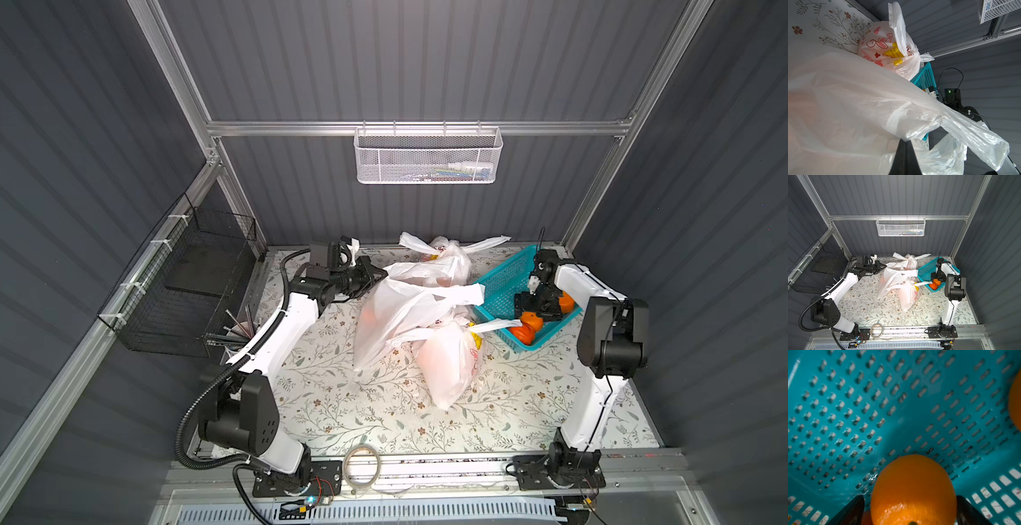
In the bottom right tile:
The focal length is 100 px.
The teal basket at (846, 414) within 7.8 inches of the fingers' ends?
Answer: yes
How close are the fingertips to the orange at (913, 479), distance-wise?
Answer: approximately 0.031 meters
